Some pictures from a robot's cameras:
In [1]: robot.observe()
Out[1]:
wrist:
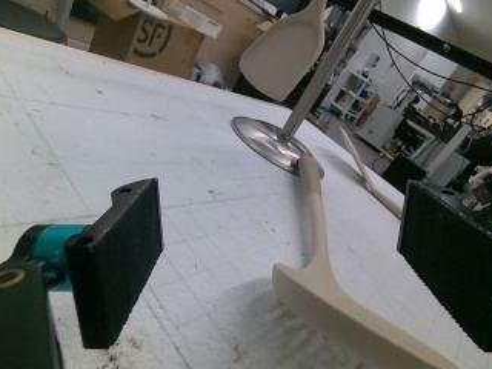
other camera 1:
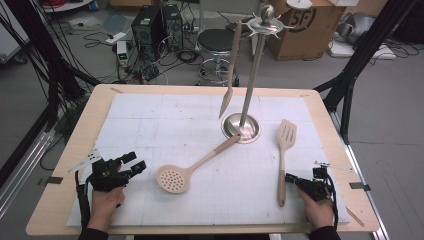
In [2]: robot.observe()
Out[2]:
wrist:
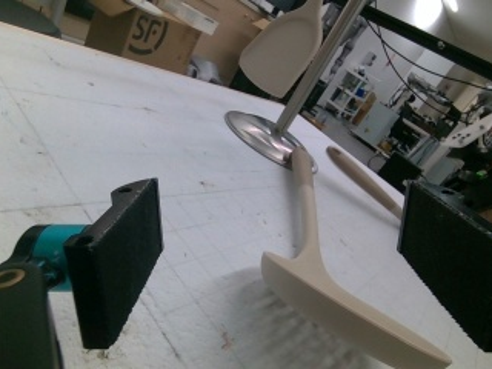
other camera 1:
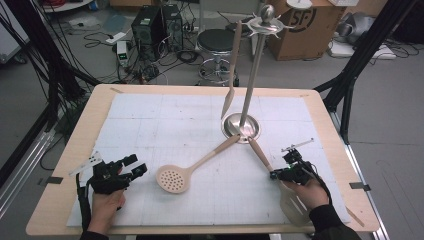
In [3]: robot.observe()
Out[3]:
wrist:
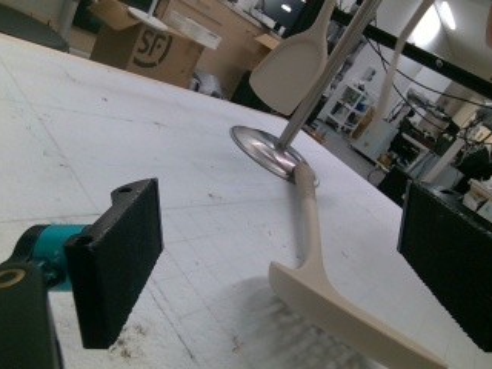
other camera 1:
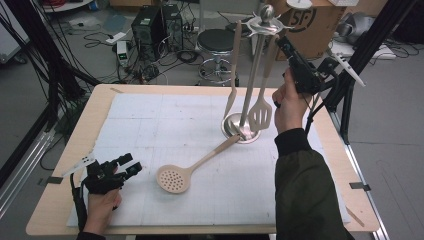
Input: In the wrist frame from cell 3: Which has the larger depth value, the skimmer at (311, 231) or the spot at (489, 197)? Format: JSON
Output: {"estimate": "spot at (489, 197)"}
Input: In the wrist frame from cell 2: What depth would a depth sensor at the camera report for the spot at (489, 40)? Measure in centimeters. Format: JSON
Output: {"estimate_cm": 426.1}
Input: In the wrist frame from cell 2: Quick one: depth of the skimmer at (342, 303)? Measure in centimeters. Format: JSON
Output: {"estimate_cm": 14.2}
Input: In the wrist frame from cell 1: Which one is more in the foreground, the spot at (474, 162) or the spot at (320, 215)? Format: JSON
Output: {"estimate": "spot at (320, 215)"}
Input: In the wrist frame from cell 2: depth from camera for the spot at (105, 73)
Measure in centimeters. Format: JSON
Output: {"estimate_cm": 36.0}
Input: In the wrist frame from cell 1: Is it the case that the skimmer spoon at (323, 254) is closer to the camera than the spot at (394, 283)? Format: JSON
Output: {"estimate": true}
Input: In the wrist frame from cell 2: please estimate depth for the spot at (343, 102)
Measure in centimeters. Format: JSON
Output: {"estimate_cm": 475.0}
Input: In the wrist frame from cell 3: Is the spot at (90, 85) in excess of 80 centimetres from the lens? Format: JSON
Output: {"estimate": false}
